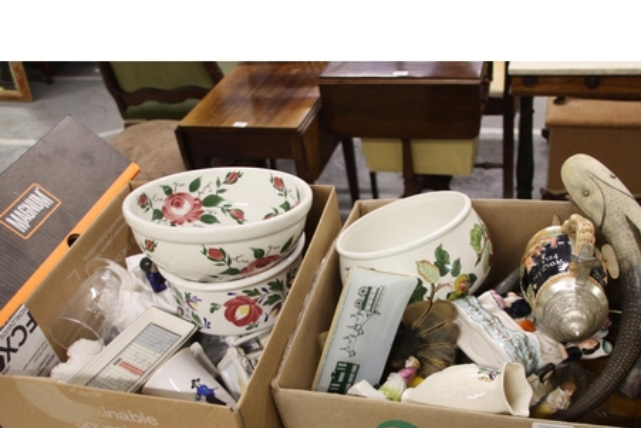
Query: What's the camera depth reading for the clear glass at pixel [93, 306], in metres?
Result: around 1.43 meters
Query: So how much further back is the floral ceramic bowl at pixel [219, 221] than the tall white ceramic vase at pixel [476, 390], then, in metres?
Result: around 0.28 meters
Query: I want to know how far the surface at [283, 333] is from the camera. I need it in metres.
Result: around 1.24 meters
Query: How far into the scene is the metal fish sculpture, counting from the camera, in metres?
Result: around 1.29 meters
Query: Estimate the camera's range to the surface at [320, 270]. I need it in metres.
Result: around 1.35 meters
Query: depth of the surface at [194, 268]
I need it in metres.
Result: around 1.29 meters
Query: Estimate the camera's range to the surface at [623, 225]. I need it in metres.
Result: around 1.29 meters
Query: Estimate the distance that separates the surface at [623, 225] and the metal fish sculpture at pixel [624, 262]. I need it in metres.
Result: around 0.05 meters
